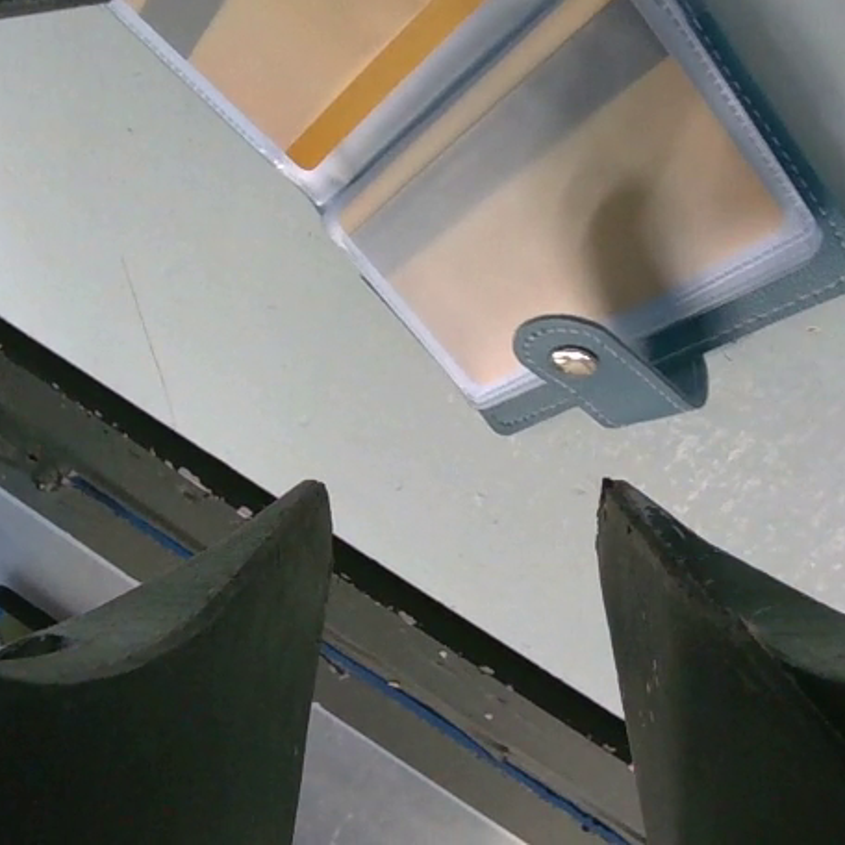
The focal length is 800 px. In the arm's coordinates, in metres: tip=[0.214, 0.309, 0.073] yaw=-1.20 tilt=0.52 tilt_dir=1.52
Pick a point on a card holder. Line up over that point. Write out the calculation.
Card holder: pixel (527, 139)
Spot straight below the gripper: (554, 371)
Offset right in the image ≈ -0.009 m
Offset up in the image ≈ 0.052 m
Image right, in the arm's axes = (cos(yaw), sin(yaw)) = (cos(-1.20), sin(-1.20)) = (0.362, -0.932)
Image up, in the arm's axes = (-sin(yaw), cos(yaw)) = (0.932, 0.362)
Move = offset right × image right + offset up × image up = -0.009 × (0.362, -0.932) + 0.052 × (0.932, 0.362) = (0.045, 0.027) m
New position = tip + move = (0.214, 0.309) + (0.045, 0.027) = (0.259, 0.336) m
Length of the move = √(0.045² + 0.027²) = 0.052 m
Lined up to begin with (within 0.02 m)? 0.052 ≥ 0.02, so no
